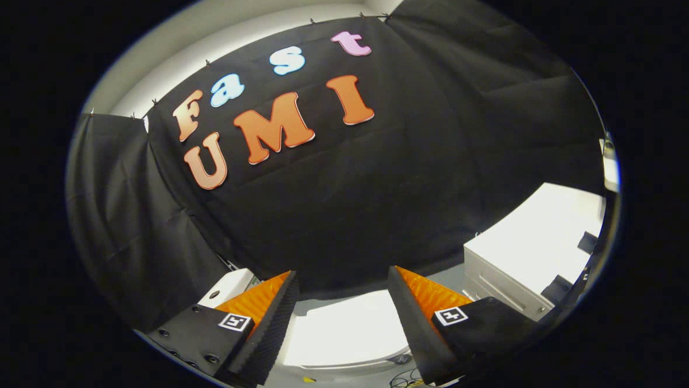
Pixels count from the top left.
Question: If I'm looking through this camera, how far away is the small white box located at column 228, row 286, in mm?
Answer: The camera is 458 millimetres from the small white box located at column 228, row 286.

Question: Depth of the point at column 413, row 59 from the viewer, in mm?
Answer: 877 millimetres or so.

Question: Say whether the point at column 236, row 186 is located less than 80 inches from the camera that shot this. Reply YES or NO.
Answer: YES.

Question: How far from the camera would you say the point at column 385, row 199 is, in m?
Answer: Close to 1.016 metres.

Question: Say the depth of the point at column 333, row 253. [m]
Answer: Somewhere near 1.094 metres.

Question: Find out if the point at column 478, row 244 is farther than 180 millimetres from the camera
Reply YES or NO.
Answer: YES.

